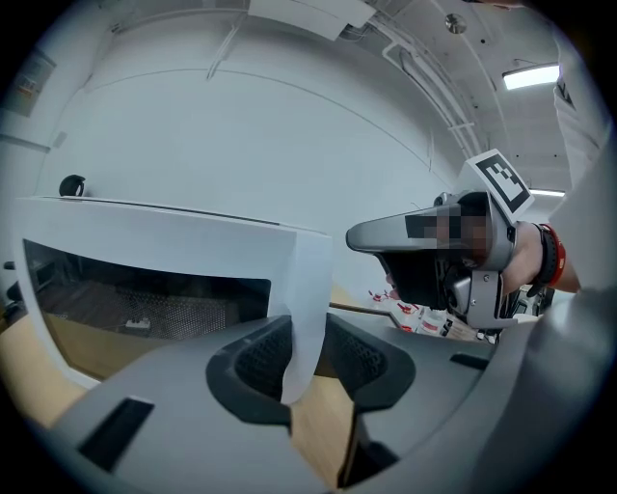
the point at (254, 231) depth from viewpoint ... 9.1 centimetres
the point at (401, 129) or the point at (329, 110) nearer camera ... the point at (329, 110)
true distance the point at (401, 129) to the point at (343, 137) ... 105.0 centimetres
deeper of the point at (385, 182) and the point at (343, 137) ... the point at (385, 182)
less depth (the point at (388, 237) vs the point at (185, 184)) ... the point at (388, 237)
